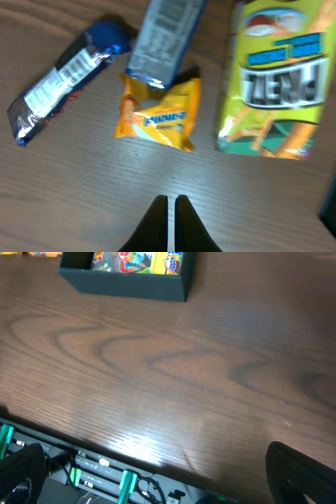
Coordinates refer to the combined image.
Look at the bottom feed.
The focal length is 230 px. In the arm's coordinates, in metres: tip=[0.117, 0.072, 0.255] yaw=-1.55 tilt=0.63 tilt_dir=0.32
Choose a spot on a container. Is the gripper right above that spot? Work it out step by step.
Container: at (126, 283)
Spot straight below the gripper: (187, 427)
Error right in the image ≈ -0.089 m
Error up in the image ≈ 0.222 m
Image right, in the arm's axes = (cos(yaw), sin(yaw)) = (cos(-1.55), sin(-1.55)) = (0.021, -1.000)
Image up, in the arm's axes = (-sin(yaw), cos(yaw)) = (1.000, 0.021)
Move = error right * image right + error up * image up = -0.089 * (0.021, -1.000) + 0.222 * (1.000, 0.021) = (0.220, 0.094) m
New position = tip + move = (0.117, 0.072) + (0.220, 0.094) = (0.337, 0.166) m
Length of the move = sqrt(0.220^2 + 0.094^2) = 0.239 m
Lined up (within 0.02 m)? 0.239 >= 0.02, so no
